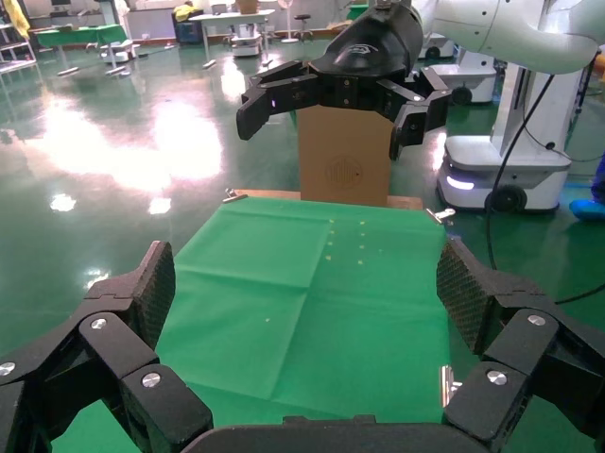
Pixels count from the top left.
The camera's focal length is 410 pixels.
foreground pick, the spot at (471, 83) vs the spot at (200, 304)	The spot at (200, 304)
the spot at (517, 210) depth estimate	249.7 centimetres
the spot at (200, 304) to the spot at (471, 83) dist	457.3 centimetres
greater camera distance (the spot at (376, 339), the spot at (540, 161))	The spot at (540, 161)
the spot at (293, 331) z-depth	75.4 centimetres
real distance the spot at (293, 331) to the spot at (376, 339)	15.0 centimetres
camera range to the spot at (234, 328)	75.6 centimetres
